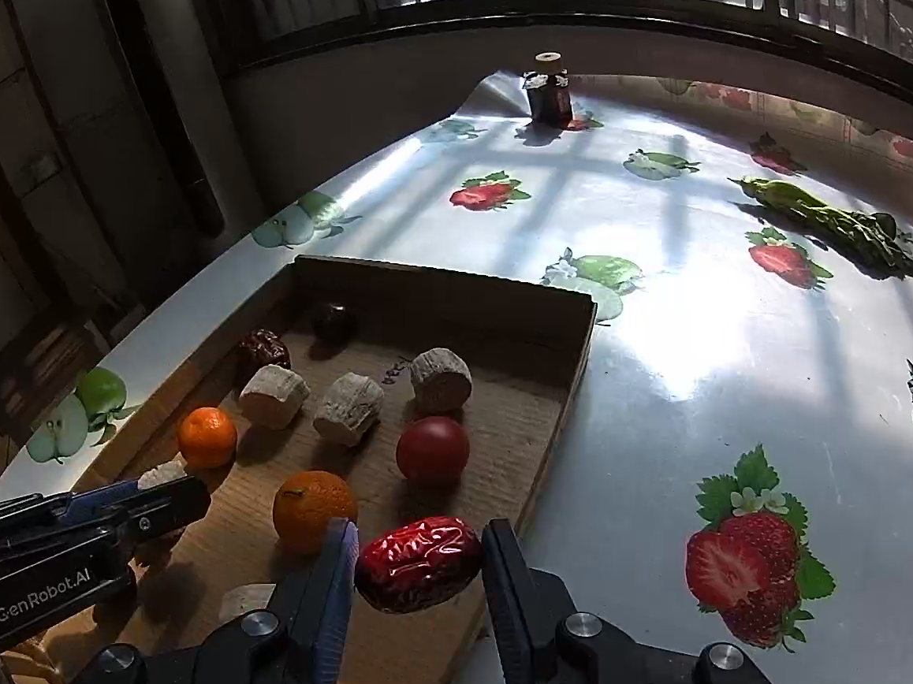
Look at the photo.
If something moved straight from the lens to each object at the same pace, which trip, to the red tomato seen at <432, 450> or the red date seen at <423, 563>, would be quicker? Return JSON.
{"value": "the red date"}
If a torch held at the camera lights two identical objects, which ends up lit more weakly, the red tomato seen at <432, 450> or the red date seen at <423, 563>? Return JSON.
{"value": "the red tomato"}
In top-left-origin pixel coordinates, is the y of the red tomato seen at <432, 450> minus the y of the red date seen at <423, 563> positive or negative? Return JSON.
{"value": "negative"}
